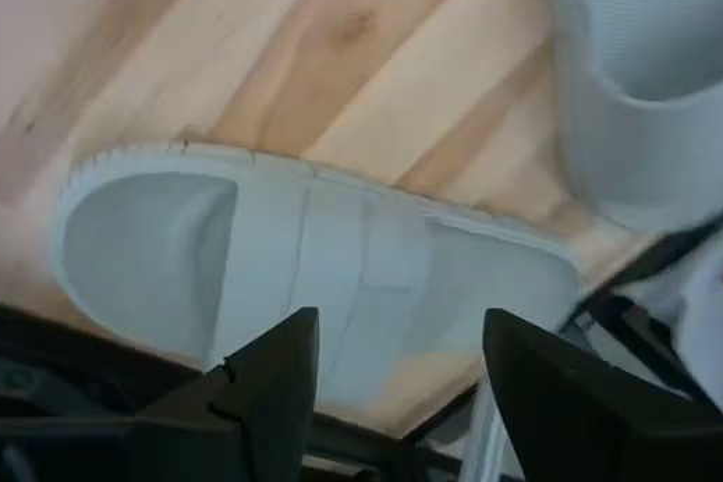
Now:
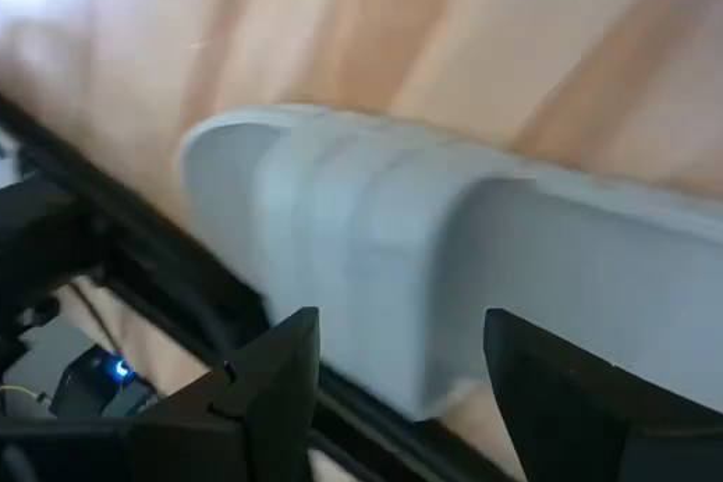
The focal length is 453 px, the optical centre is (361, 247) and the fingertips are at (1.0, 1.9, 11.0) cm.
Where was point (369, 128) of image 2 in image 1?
[316, 178]
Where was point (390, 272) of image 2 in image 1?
[390, 306]
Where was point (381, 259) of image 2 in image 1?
[382, 298]
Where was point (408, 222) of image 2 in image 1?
[401, 265]
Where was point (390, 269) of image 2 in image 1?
[390, 304]
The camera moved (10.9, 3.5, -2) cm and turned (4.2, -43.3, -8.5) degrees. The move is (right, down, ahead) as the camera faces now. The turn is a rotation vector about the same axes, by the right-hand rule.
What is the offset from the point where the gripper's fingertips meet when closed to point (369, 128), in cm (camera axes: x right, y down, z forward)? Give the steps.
Match in image 1: (316, 178)
Lens distortion: small
With the camera's turn undone = (316, 178) rotated by (-4.2, 43.3, 8.5) degrees = (720, 223)
Shift in x = 720 - 369 = 351 px
Pixels from centre = 720 - 361 = 359 px
Depth = (focal length * move right - pixels from centre * move ahead) / shift = (453 * 10.9 - 359 * (-2)) / 351 = (4937.7 - (-718)) / 351 = 5655.7 / 351 = 16.1 cm
Right of the camera = (x - centre x) * depth / focal length = (369 - 361) * 16.1 / 453 = 0.3 cm
Down from the camera = (y - centre y) * depth / focal length = (128 - 247) * 16.1 / 453 = -4.2 cm
Offset = (right, down, depth) - fingertips = (0.3, -4.2, 16.1) - (1.0, 1.9, 11.0) = (-0.7, -6.1, 5.1) cm
Between the fingers? no
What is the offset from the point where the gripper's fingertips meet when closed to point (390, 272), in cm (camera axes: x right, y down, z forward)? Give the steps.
Match in image 1: (390, 306)
Lens distortion: small
With the camera's turn undone = (390, 306) rotated by (-4.2, 43.3, 8.5) degrees = (829, 417)
Shift in x = 829 - 390 = 439 px
Pixels from centre = 829 - 361 = 468 px
Depth = (focal length * move right - pixels from centre * move ahead) / shift = (453 * 10.9 - 468 * (-2)) / 439 = (4937.7 - (-936)) / 439 = 5873.7 / 439 = 13.4 cm
Right of the camera = (x - centre x) * depth / focal length = (390 - 361) * 13.4 / 453 = 0.9 cm
Down from the camera = (y - centre y) * depth / focal length = (272 - 247) * 13.4 / 453 = 0.7 cm
Offset = (right, down, depth) - fingertips = (0.9, 0.7, 13.4) - (1.0, 1.9, 11.0) = (-0.1, -1.2, 2.4) cm
Between the fingers? no
